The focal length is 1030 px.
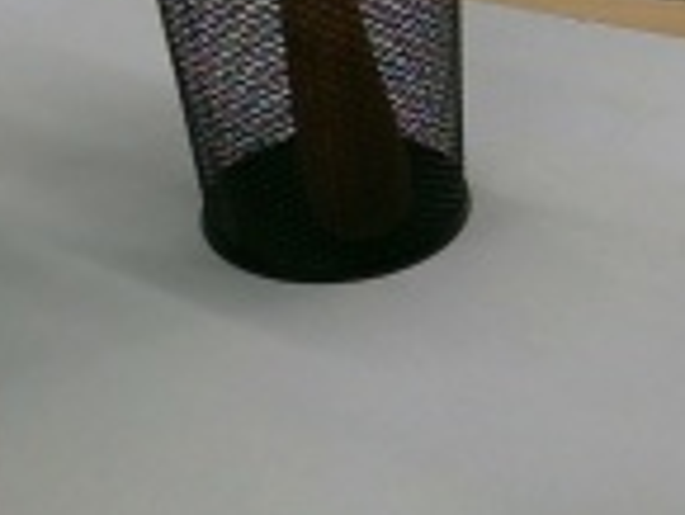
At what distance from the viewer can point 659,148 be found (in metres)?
0.342

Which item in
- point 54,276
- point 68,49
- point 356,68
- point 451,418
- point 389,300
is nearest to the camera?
point 451,418

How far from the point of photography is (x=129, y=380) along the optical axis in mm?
261

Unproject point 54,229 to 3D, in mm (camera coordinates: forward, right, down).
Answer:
(329, -91, -9)

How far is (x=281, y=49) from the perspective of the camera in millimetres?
257

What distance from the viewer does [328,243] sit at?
28.6 centimetres

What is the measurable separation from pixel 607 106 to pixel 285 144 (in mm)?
151

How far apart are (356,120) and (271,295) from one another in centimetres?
5.5

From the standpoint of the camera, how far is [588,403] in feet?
0.784

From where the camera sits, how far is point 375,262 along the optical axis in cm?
29.0

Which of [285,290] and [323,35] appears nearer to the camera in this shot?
[323,35]

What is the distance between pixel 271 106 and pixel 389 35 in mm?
35

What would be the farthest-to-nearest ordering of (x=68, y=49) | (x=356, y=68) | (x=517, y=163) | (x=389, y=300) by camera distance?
1. (x=68, y=49)
2. (x=517, y=163)
3. (x=389, y=300)
4. (x=356, y=68)

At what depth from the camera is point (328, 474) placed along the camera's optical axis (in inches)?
8.94

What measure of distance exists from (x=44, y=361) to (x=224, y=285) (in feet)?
0.177

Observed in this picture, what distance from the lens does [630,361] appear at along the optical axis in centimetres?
25.1

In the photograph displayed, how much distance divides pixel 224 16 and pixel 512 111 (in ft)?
0.495

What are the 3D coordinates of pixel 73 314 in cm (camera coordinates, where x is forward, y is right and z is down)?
(28.8, -7.5, 1.6)

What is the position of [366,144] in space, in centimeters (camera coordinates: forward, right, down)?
(27.3, 0.6, -2.9)

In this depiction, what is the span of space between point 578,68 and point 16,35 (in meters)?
0.255

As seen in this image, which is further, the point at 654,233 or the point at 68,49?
the point at 68,49

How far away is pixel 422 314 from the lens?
0.275 m
